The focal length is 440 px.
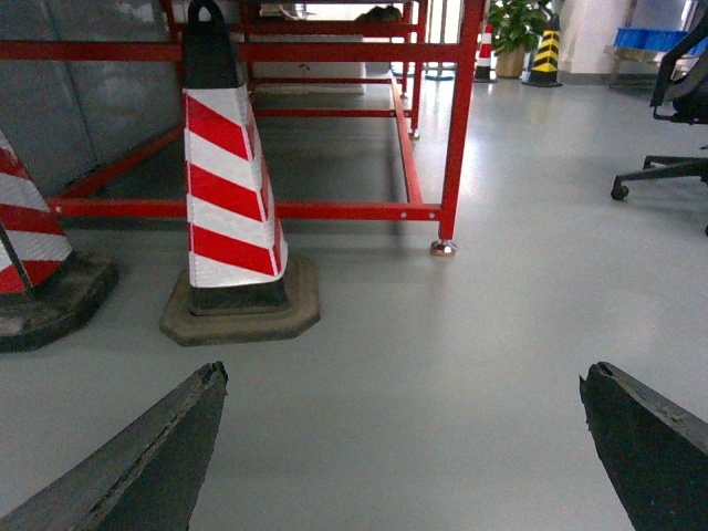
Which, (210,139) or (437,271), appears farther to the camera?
(437,271)

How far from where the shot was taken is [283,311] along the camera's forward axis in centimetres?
102.5

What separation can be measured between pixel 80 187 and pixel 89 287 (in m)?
0.549

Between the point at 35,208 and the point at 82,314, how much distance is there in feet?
0.854

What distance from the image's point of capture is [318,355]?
939 mm

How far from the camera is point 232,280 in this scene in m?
0.983

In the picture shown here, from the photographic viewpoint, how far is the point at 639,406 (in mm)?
79

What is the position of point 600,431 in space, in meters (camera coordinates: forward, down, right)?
(0.092, 0.033, 0.050)

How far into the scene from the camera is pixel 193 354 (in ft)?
3.092

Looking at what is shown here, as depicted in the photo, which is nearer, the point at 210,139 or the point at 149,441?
the point at 149,441

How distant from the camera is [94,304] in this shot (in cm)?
106.1

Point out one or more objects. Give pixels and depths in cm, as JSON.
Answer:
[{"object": "chair", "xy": [691, 104], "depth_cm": 143.9}]

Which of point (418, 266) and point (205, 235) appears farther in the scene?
point (418, 266)

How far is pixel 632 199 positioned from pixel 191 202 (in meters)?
1.631

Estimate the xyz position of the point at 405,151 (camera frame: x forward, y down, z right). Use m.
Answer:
(1.775, -0.500, 0.176)

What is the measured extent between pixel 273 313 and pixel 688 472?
0.982 meters

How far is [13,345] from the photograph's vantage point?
3.054 feet

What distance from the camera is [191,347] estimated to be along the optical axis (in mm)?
960
